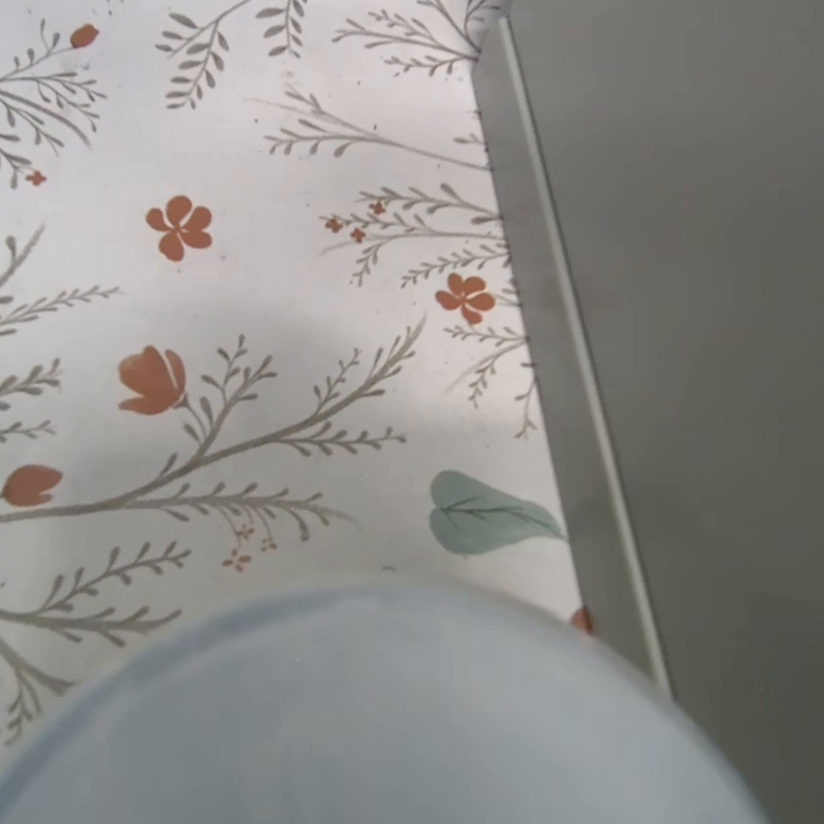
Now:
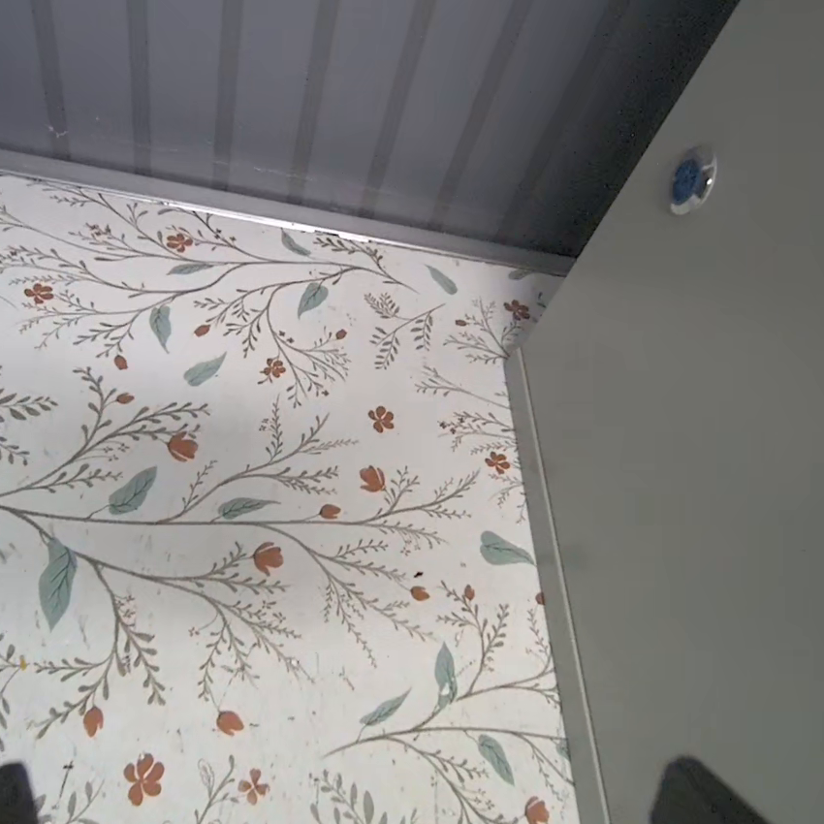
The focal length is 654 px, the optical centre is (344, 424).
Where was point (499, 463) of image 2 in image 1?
[470, 300]
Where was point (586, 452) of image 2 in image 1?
[722, 243]
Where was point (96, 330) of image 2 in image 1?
out of view
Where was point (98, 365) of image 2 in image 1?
out of view
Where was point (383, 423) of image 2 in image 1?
[184, 236]
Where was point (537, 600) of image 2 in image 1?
[574, 630]
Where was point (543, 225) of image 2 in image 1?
out of view
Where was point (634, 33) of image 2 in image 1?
out of view
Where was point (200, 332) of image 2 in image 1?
out of view
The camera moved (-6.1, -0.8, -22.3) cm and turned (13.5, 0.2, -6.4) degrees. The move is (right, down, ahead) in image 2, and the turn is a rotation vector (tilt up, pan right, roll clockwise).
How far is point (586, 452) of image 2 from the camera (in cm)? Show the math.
In image 1: (722, 243)
Lens distortion: small, but non-square pixels can throw off triangulation
Depth by eye ≈ 33.2 cm
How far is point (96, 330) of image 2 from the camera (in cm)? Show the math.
In image 1: out of view, so can't triangulate
Depth by eye ≈ 38.1 cm
